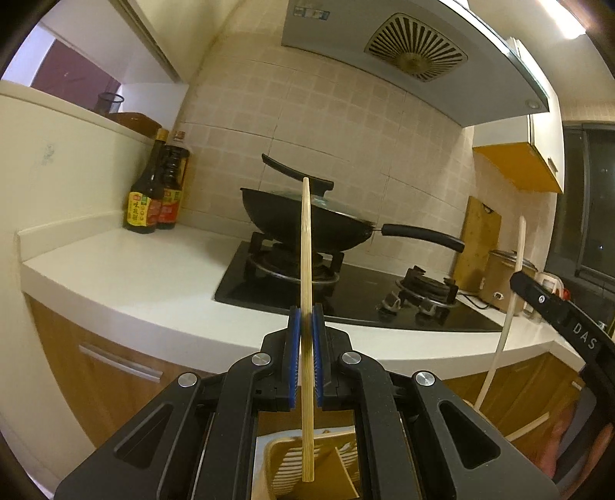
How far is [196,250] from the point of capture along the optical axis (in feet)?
1.681

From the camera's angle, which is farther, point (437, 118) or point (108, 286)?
point (437, 118)

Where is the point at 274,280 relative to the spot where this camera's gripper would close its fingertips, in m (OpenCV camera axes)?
(-0.063, 0.015, 0.314)

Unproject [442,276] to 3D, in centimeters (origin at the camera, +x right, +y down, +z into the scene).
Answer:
(63.5, 10.1, 98.1)

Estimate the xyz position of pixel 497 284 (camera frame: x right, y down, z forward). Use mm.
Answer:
(799, 125, 748)

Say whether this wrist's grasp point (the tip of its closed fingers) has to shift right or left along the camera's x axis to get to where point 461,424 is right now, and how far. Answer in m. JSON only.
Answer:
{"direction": "right", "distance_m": 0.052}

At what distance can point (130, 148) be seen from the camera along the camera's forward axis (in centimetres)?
43.9

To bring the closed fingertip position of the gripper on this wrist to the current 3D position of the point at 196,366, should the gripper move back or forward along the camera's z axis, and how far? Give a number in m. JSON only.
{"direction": "forward", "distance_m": 0.100}

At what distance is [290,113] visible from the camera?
72.8 cm

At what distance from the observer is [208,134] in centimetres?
69.5

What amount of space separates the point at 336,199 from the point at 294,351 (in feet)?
2.575

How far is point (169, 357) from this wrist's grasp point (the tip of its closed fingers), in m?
0.203

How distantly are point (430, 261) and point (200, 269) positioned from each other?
94.2 cm

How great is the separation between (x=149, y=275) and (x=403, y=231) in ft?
1.525

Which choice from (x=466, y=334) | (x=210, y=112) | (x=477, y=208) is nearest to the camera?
(x=466, y=334)

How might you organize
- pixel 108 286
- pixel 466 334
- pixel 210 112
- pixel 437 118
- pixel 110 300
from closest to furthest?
pixel 110 300 < pixel 108 286 < pixel 466 334 < pixel 210 112 < pixel 437 118

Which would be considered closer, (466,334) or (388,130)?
(466,334)

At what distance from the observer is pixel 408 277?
0.642 metres

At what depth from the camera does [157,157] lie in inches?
19.04

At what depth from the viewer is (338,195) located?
32.66 inches

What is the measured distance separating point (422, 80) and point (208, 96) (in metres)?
0.828

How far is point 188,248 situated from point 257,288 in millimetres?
237

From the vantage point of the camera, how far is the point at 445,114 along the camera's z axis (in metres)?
0.813

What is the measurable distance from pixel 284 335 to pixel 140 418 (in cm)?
7.3

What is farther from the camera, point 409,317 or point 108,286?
point 409,317

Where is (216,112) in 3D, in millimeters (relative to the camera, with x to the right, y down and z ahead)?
(-320, -501, 679)

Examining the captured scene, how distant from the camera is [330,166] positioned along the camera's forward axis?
0.800 m
